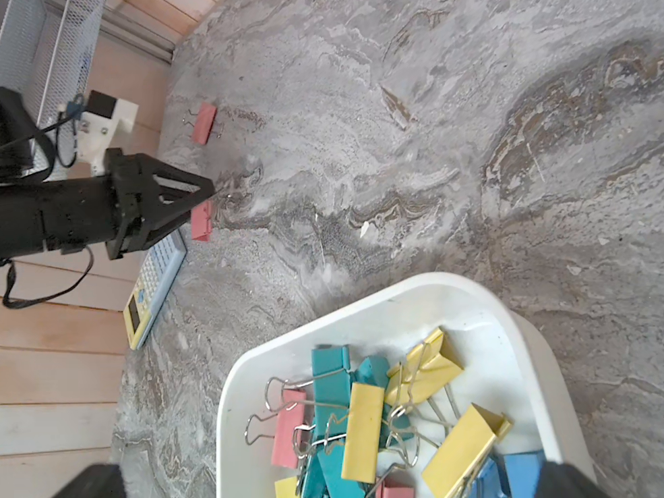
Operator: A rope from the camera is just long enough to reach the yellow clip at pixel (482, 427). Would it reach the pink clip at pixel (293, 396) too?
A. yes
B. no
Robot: B. no
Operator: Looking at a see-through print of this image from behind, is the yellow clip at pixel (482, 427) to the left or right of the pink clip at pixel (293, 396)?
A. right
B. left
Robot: B. left
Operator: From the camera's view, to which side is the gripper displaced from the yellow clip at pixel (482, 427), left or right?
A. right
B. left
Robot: B. left
